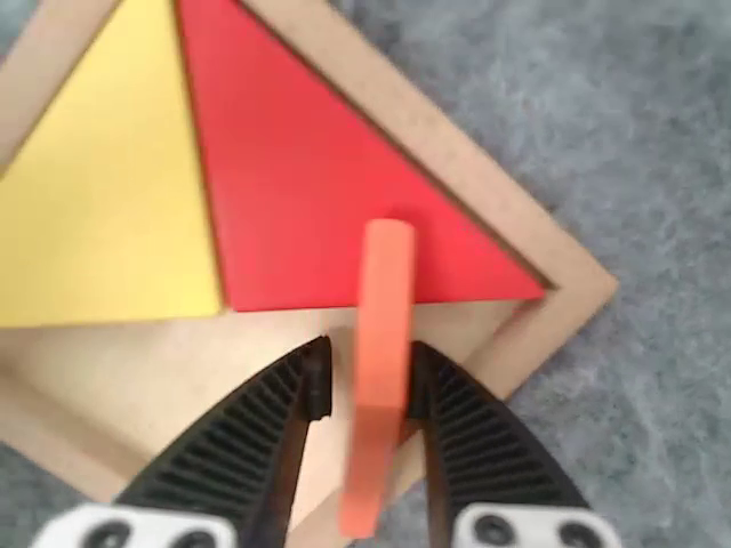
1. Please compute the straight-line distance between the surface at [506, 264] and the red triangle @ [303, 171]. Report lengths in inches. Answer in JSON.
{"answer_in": 1.8}
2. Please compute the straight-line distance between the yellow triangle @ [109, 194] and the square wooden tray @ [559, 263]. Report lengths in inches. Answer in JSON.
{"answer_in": 3.6}
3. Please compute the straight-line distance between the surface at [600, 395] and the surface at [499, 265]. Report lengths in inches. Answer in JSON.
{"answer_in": 1.9}
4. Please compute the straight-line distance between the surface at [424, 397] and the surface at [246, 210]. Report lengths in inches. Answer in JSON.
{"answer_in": 2.1}
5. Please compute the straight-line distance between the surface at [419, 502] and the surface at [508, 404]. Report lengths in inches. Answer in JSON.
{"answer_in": 1.4}
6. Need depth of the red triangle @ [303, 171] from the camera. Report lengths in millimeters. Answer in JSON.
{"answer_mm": 100}
